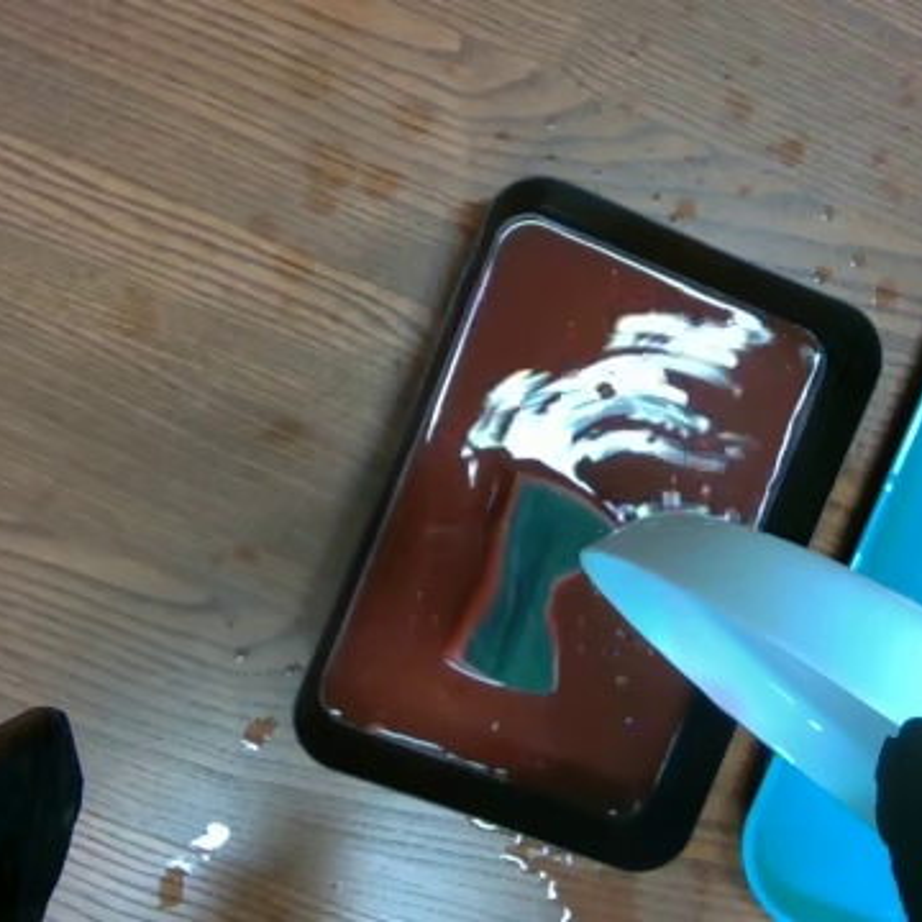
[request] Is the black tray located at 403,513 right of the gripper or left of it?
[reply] left
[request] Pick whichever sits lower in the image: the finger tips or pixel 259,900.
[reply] pixel 259,900
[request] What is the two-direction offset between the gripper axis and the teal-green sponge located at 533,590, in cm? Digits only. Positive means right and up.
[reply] +2.4, -15.6
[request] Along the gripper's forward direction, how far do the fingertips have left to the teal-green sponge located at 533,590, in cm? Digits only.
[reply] 25.8
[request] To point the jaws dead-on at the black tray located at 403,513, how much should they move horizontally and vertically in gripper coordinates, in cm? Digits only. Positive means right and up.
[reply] -3.7, -12.0
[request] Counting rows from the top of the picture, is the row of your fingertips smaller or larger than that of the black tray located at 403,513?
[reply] larger
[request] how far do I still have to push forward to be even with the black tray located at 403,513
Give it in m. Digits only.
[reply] 0.268
